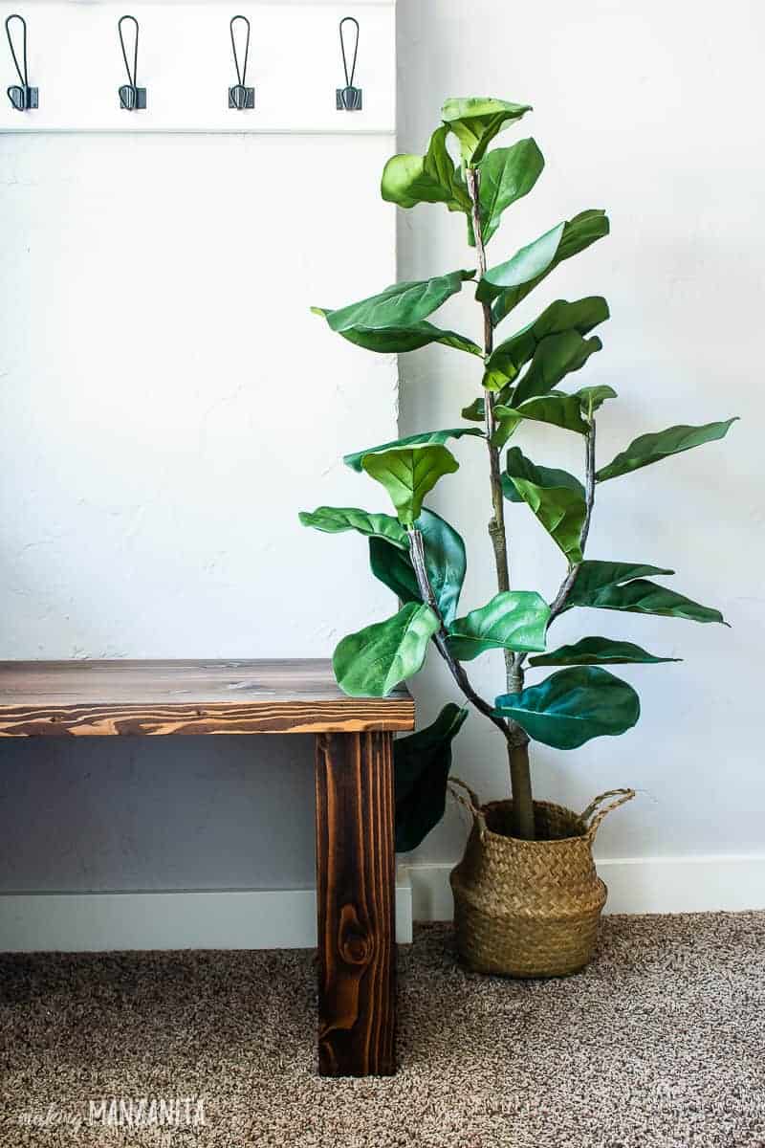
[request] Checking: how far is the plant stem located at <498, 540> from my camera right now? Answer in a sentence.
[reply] Relative to the camera, the plant stem located at <498, 540> sits at a depth of 83.7 in.
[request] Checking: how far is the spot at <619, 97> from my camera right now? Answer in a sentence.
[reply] Relative to the camera, the spot at <619, 97> sits at a depth of 91.2 in.
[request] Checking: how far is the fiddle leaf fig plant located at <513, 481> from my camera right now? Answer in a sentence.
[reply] Relative to the camera, the fiddle leaf fig plant located at <513, 481> sits at a depth of 77.4 in.
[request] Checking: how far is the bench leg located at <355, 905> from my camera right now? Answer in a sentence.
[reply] Relative to the camera, the bench leg located at <355, 905> sits at a depth of 75.1 in.
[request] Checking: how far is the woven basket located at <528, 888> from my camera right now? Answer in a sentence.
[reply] Relative to the camera, the woven basket located at <528, 888> sits at a depth of 83.2 in.
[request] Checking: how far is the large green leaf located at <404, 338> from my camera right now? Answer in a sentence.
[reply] Relative to the camera, the large green leaf located at <404, 338> sits at a depth of 79.8 in.
